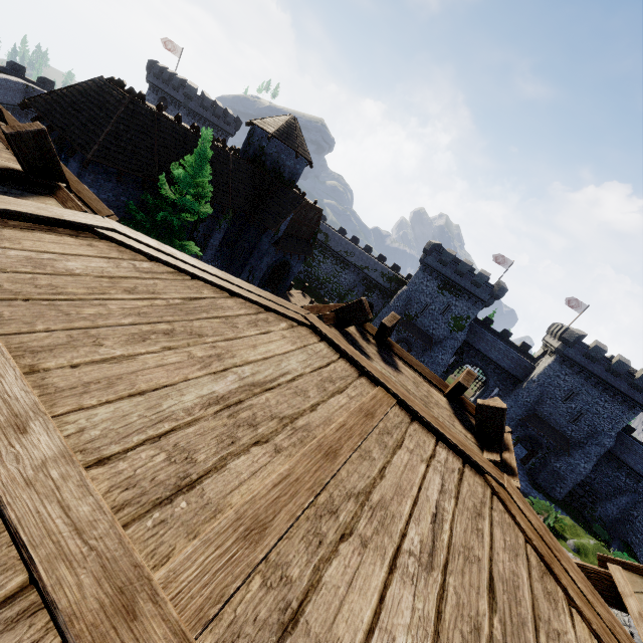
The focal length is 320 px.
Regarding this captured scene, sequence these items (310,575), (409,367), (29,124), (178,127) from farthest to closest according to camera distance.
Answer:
(178,127)
(409,367)
(29,124)
(310,575)

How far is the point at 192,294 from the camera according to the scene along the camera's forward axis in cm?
298

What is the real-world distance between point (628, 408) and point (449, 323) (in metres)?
21.0

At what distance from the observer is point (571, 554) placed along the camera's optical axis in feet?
83.8

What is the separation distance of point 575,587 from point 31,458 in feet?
11.3

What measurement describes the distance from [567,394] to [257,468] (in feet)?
158

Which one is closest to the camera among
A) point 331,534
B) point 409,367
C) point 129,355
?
point 331,534

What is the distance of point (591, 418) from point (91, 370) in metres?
50.0

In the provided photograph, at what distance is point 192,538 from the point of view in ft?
4.27

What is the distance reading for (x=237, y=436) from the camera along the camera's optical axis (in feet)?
6.12

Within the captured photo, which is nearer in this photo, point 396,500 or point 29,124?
point 396,500

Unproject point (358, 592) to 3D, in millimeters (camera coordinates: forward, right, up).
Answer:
(1485, 169, -1251)

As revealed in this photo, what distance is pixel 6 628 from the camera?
34.4 inches

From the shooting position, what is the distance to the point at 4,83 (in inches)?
1348

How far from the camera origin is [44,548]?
1.01 metres

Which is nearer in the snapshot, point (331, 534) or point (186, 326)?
point (331, 534)

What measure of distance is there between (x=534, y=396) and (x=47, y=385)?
48.1 m

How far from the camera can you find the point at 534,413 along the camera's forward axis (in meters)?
40.1

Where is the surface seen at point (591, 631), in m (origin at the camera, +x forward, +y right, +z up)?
(2.10, 1.76, -2.03)

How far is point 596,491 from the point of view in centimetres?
3931

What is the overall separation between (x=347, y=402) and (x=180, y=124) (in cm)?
2275

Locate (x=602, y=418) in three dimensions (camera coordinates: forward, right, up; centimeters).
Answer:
(3728, 3256, -1124)

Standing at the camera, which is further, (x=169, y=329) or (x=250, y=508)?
(x=169, y=329)
